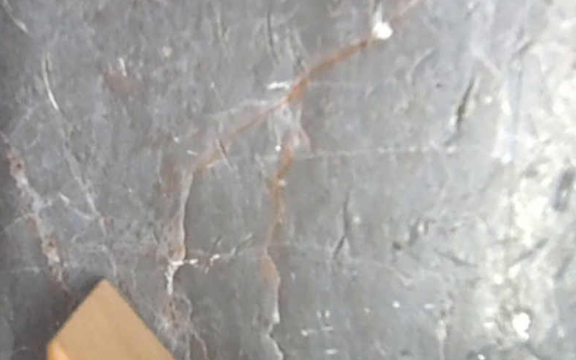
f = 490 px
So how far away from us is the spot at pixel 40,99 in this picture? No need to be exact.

approximately 0.09 m

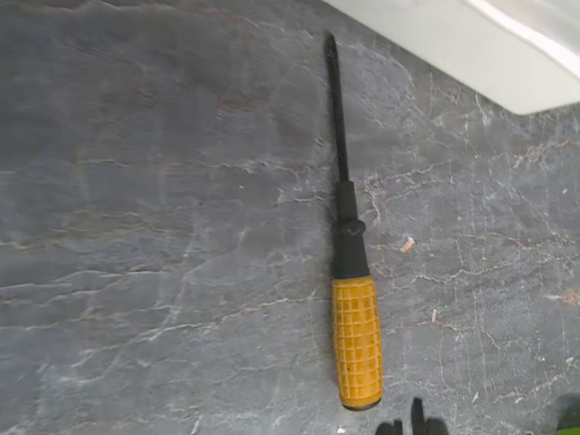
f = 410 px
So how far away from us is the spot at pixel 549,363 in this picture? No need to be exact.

approximately 0.22 m

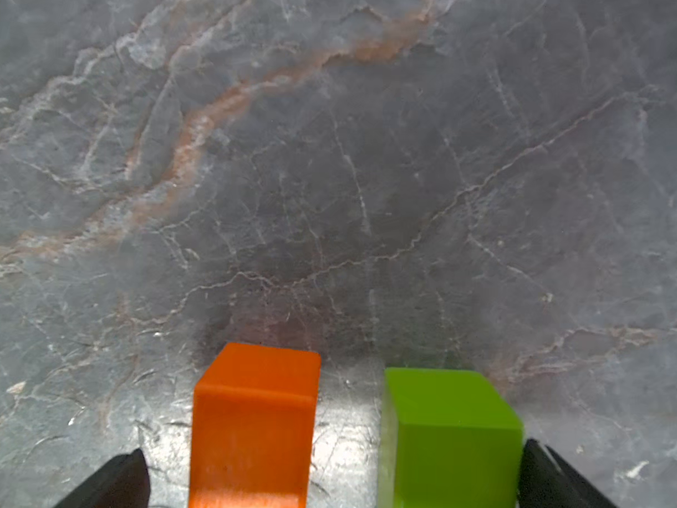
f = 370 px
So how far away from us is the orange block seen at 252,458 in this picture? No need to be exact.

approximately 0.09 m

